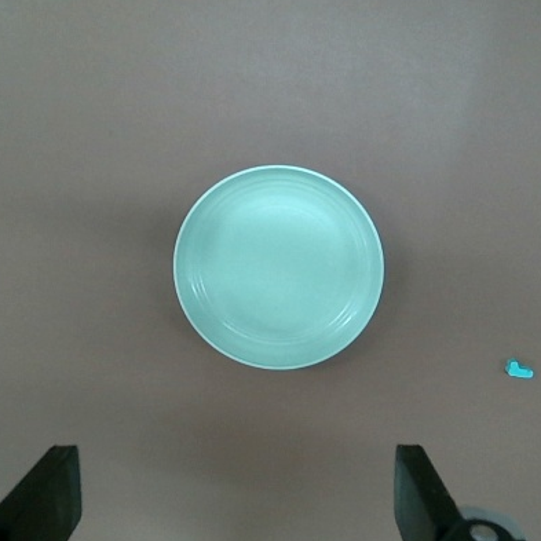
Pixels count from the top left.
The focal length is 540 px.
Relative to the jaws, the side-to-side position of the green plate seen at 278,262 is 0.016 m right.
